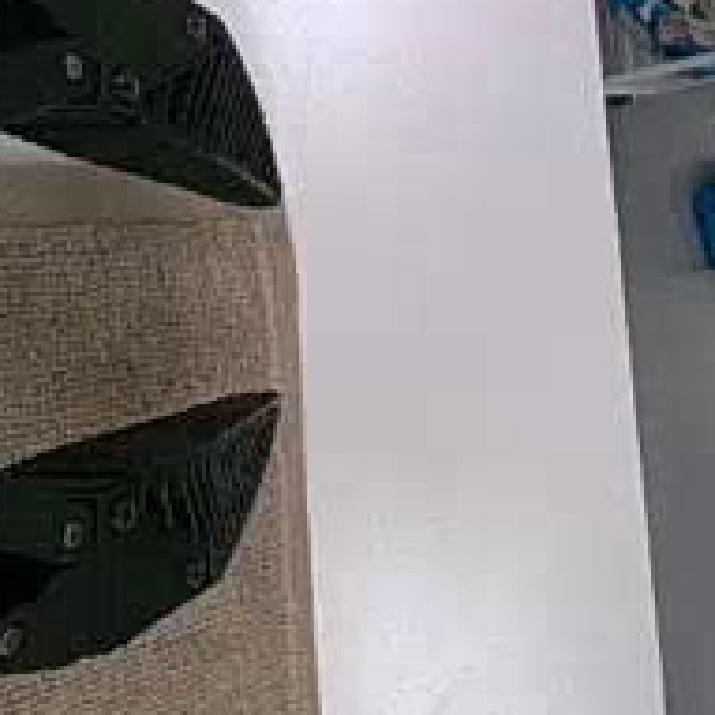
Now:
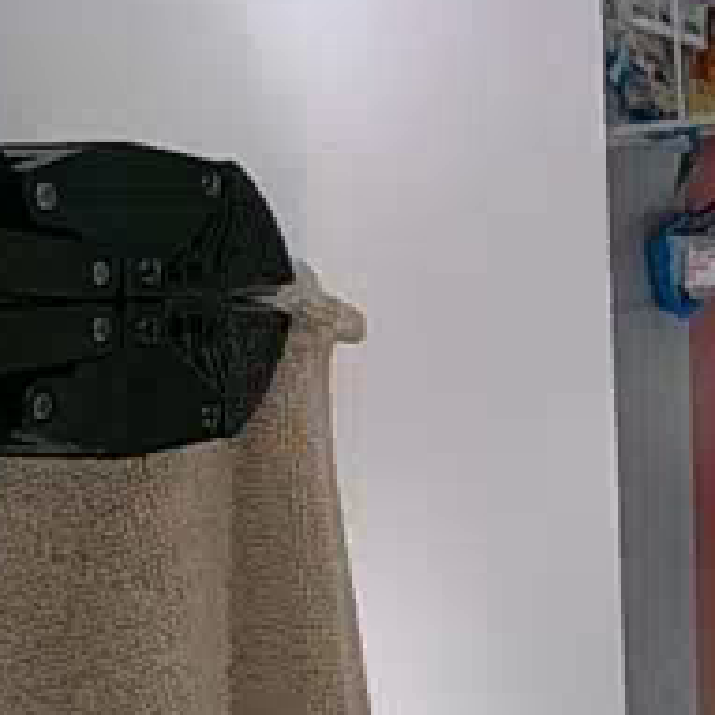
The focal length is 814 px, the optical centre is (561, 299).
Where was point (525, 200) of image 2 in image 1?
[476, 62]
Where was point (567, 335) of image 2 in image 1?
[552, 254]
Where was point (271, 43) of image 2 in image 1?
out of view
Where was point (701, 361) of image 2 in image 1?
out of view
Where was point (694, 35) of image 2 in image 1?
out of view
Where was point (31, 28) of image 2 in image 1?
out of view
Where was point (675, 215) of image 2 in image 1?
out of view
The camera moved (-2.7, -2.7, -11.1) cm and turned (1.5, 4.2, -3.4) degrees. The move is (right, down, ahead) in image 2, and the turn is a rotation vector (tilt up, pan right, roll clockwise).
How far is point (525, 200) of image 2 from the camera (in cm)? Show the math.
In image 1: (476, 62)
Lens distortion: small
With the camera's turn undone = (476, 62) rotated by (-1.5, -4.2, 3.4) degrees = (430, 76)
Parallax in y = 76 − 200 = -124 px
Pixels from centre = 76 − 299 = -223 px
Depth = (focal length × move down − pixels from centre × move ahead) / parallax = (814 × (-2.7) − (-223) × (-11.1)) / (-124) = (-2197.8 − 2475.3) / (-124) = -4673.1 / (-124) = 37.7 cm
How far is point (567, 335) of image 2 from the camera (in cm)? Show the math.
In image 1: (552, 254)
Lens distortion: small
With the camera's turn undone = (552, 254) rotated by (-1.5, -4.2, 3.4) degrees = (494, 273)
Parallax in x = 494 − 567 = -73 px
Pixels from centre = 494 − 561 = -67 px
Depth = (focal length × move right − pixels from centre × move ahead) / parallax = (814 × (-2.7) − (-67) × (-11.1)) / (-73) = (-2197.8 − 743.7) / (-73) = -2941.5 / (-73) = 40.3 cm
